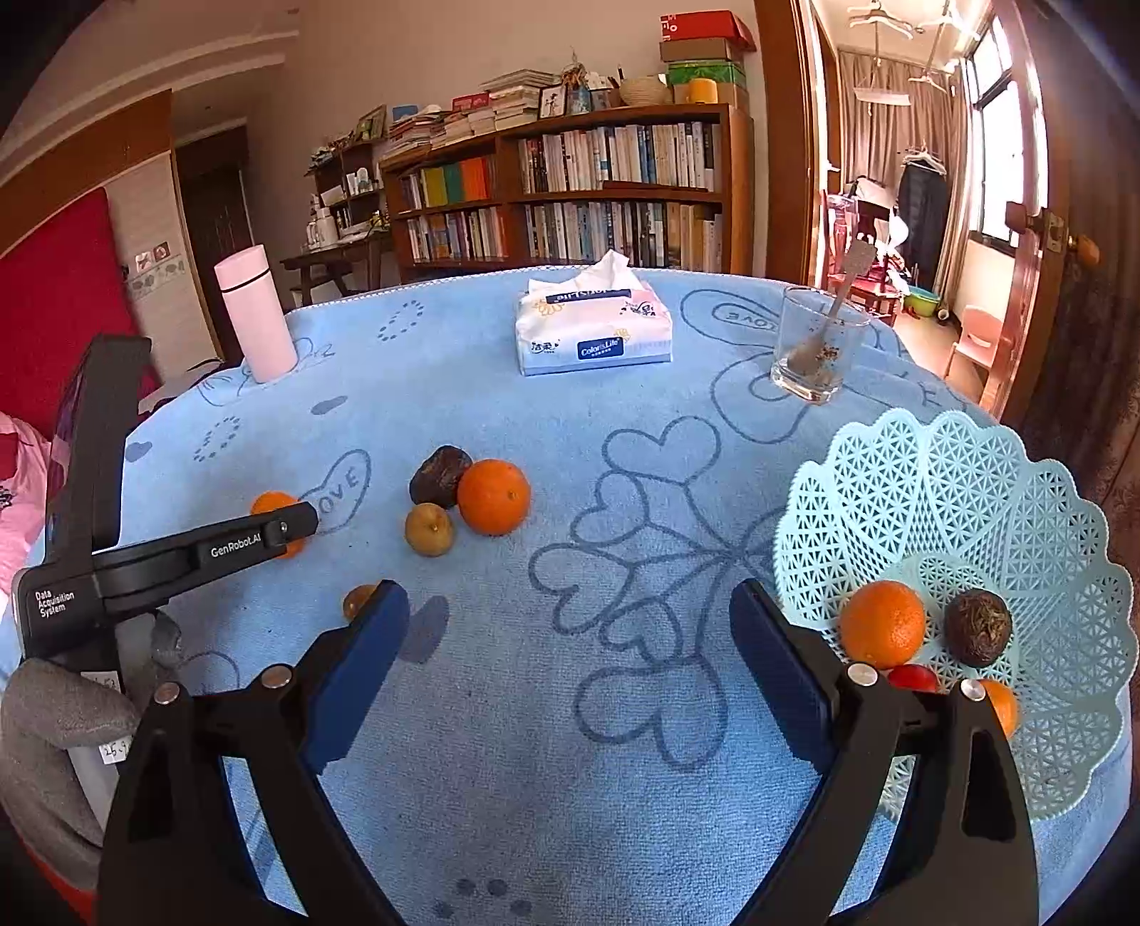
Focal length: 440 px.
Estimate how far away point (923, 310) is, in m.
2.742
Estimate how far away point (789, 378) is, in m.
0.310
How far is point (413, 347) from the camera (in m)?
0.421
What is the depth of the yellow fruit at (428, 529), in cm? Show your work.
Actual size ≈ 2.8 cm
Edge pixels: (428, 502), (428, 556)
Size in pixels = 556 − 502 = 54 px
Distance from the camera = focal length × actual size ÷ size in pixels = 440 × 2.8 ÷ 54 = 22.8 cm
